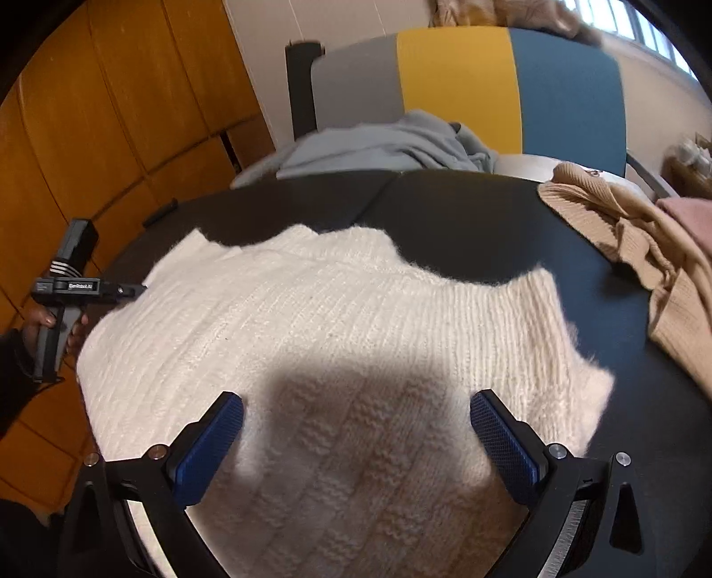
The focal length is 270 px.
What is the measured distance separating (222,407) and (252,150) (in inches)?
58.04

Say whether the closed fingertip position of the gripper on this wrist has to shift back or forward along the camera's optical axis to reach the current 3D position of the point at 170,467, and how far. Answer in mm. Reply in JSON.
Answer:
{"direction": "back", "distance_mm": 75}

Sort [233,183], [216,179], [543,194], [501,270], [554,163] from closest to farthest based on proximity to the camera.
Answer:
1. [501,270]
2. [543,194]
3. [554,163]
4. [233,183]
5. [216,179]

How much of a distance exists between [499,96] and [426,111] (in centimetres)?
24.4

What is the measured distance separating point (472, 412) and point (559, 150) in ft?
2.876

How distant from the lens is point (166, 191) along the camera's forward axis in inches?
33.87

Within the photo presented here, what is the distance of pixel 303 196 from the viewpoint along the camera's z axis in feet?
1.350

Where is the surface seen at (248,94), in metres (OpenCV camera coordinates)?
(-0.562, -1.147, 1.038)

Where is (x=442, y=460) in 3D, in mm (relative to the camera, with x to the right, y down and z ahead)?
(34, 59, 91)

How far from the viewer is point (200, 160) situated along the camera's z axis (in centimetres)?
94.6

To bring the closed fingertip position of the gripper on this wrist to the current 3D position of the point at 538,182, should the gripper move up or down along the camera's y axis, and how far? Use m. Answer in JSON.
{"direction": "up", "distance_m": 0.215}

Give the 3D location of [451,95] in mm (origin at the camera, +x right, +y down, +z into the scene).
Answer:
(296, -651, 598)

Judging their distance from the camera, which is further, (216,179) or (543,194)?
(216,179)

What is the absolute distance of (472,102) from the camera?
0.582m

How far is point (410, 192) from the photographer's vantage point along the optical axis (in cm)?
33.1

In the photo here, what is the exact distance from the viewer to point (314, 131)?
93.9cm

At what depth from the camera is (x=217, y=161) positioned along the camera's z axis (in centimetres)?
102.3

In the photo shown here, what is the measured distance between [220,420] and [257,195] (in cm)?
50.2

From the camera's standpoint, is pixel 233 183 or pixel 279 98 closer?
pixel 233 183

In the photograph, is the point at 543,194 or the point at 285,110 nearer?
the point at 543,194

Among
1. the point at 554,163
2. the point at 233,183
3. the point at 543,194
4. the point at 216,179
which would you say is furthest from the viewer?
the point at 216,179

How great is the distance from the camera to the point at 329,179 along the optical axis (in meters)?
0.435

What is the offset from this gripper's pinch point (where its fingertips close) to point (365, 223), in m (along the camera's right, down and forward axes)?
(0.012, -0.134, 0.170)

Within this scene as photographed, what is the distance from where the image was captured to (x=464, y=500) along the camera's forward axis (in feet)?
0.252

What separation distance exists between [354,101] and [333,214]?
0.751 meters

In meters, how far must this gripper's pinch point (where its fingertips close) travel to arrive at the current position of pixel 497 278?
0.148

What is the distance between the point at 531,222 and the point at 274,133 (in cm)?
151.8
